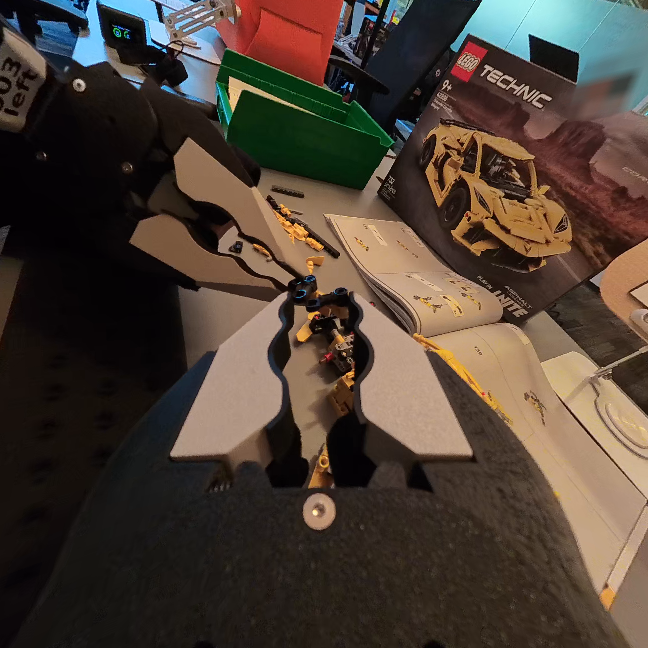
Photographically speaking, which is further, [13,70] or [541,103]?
[541,103]

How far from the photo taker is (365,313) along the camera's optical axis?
115 mm

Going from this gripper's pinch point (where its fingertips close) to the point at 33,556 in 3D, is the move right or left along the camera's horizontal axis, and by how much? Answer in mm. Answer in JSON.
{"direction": "left", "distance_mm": 126}

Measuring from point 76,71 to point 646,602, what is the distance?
549 millimetres

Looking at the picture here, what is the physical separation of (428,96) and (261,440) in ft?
11.717

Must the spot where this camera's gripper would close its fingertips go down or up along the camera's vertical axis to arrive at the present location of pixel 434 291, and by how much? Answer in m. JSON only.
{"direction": "up", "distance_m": 0.030}

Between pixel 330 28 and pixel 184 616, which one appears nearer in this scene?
pixel 184 616

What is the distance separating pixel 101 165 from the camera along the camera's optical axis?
0.460 feet

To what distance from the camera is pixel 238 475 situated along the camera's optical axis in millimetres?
58

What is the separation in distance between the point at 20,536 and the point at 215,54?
1.132m

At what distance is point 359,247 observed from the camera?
1.393 feet

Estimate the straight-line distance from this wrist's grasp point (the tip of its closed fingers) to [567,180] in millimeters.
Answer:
423

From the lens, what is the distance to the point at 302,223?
40.7cm

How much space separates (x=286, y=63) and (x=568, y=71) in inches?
54.31

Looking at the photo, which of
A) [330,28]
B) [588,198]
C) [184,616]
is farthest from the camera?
[330,28]

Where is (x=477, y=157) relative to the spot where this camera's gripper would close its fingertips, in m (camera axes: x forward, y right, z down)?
(0.282, 0.245, -0.251)

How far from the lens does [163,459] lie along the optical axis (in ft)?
0.203

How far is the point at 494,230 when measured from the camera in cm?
43.4

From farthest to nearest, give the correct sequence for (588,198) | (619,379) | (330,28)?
1. (619,379)
2. (330,28)
3. (588,198)

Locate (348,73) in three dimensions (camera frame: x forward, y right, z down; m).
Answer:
(0.899, 0.082, -0.829)

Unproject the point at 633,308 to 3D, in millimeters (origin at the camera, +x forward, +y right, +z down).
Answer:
(306, 349, -18)

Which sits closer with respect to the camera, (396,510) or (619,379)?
(396,510)

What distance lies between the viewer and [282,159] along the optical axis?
0.477 metres

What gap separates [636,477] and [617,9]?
4798 millimetres

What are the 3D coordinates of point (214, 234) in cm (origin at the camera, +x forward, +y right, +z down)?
(18.1, -7.3, -5.9)

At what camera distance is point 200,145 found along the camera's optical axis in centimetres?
14.4

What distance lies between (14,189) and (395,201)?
1.779ft
